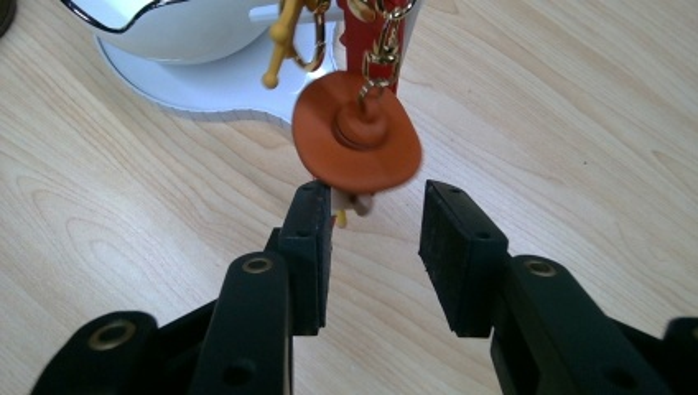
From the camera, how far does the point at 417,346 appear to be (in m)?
0.221

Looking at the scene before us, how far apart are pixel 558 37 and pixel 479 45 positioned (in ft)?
0.202

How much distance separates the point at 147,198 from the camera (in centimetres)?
23.0

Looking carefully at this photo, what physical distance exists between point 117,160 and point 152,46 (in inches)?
3.61

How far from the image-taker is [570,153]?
24.9 centimetres

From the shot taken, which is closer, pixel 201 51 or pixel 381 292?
pixel 201 51

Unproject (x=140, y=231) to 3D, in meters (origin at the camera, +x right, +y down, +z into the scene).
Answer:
(-0.131, 0.021, 0.226)

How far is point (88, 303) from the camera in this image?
21.7 centimetres

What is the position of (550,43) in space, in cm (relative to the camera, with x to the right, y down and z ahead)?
(15.1, -11.5, 26.3)

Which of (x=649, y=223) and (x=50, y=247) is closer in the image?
(x=50, y=247)

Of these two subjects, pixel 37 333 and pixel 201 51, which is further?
pixel 37 333

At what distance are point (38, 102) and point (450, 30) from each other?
0.290 metres

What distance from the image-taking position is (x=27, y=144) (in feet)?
0.766

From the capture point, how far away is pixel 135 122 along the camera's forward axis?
23.9cm

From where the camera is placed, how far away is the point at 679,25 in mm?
270

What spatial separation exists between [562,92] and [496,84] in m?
0.049

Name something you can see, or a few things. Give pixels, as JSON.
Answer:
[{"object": "hanging keychain", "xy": [358, 130]}]

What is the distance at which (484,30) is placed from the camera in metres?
0.262
